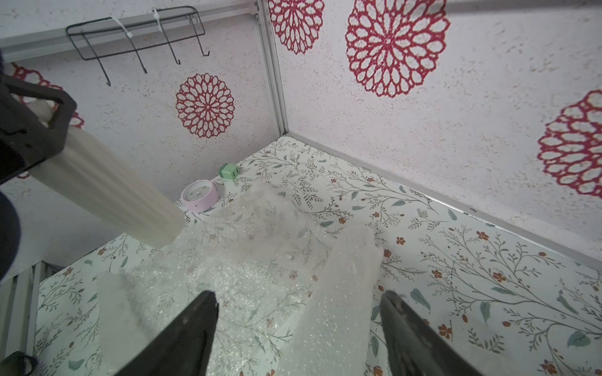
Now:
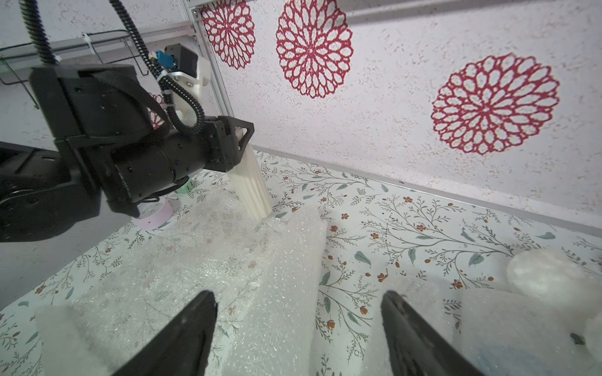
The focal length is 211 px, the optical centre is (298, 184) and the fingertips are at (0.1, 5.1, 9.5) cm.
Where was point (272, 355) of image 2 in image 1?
out of view
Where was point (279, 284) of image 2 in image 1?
[325, 307]
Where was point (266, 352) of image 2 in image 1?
out of view
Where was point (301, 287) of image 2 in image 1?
[349, 317]
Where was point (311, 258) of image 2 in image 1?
[361, 284]
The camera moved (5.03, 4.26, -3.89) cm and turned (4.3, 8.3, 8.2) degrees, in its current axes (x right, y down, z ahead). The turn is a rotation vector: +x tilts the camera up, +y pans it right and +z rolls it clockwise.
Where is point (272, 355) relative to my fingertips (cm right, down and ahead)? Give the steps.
In image 1: out of view, so can't triangulate
Depth ≈ 22.9 cm
Right of the camera ≈ -2.8 cm
Down from the camera ≈ 17.4 cm
From the fingertips = (right, down, depth) − fingertips = (-2.8, 17.4, 22.9) − (0.1, 5.1, 9.5) = (-2.9, 12.3, 13.4) cm
Between the fingers? no
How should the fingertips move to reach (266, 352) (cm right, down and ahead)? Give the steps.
In image 1: out of view, so can't triangulate
Depth ≈ 23.1 cm
Right of the camera ≈ -3.6 cm
Down from the camera ≈ 17.3 cm
From the fingertips = (right, down, depth) − fingertips = (-3.6, 17.3, 23.1) − (0.1, 5.1, 9.5) = (-3.7, 12.2, 13.6) cm
Between the fingers? no
